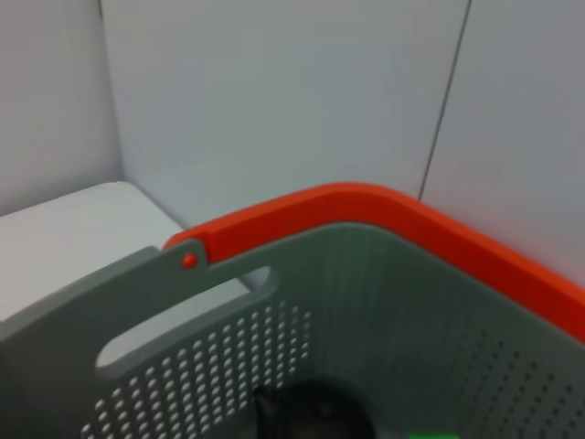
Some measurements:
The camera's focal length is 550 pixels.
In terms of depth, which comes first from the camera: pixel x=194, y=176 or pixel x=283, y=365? pixel x=283, y=365
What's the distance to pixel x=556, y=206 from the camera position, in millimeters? 284mm
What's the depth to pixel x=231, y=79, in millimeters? 441mm
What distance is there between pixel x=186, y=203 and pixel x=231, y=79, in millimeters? 185mm
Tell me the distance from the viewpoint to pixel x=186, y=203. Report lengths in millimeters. 586mm
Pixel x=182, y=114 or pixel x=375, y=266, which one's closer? pixel x=375, y=266
